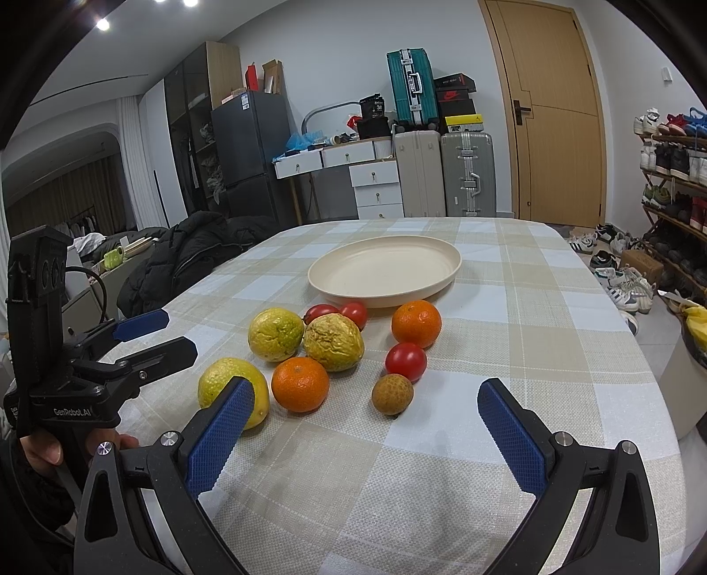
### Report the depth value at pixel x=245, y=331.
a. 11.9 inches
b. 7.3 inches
a

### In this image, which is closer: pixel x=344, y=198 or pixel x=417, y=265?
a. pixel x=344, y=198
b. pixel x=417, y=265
b

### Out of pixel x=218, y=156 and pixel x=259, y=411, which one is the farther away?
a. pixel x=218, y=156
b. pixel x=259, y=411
a

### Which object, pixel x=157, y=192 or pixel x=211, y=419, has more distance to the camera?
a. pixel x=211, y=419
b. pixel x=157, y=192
b

